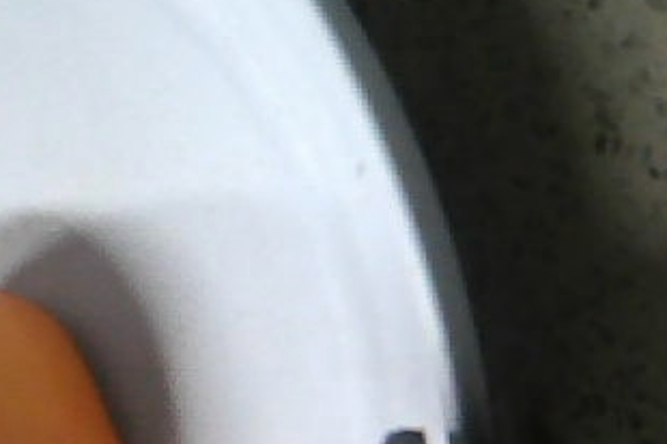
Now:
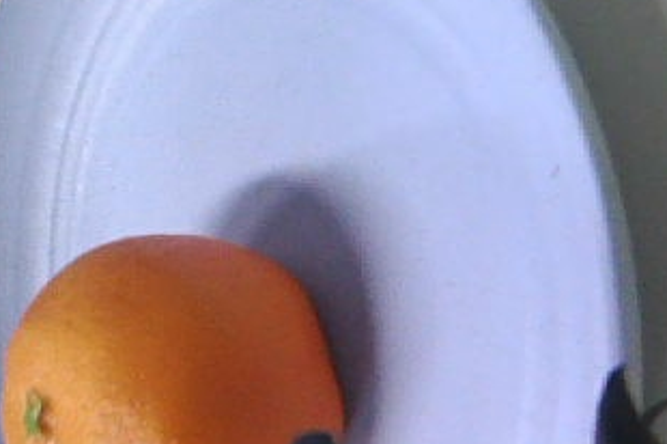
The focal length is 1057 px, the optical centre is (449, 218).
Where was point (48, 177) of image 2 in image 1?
out of view
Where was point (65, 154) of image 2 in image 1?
out of view
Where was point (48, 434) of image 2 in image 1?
out of view
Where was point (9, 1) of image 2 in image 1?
out of view
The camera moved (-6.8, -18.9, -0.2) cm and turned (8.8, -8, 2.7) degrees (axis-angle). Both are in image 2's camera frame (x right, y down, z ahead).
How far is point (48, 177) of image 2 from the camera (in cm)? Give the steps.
In image 1: out of view, so can't triangulate
Depth by eye ≈ 30.6 cm
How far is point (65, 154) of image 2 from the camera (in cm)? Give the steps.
In image 1: out of view, so can't triangulate
Depth by eye ≈ 30.4 cm
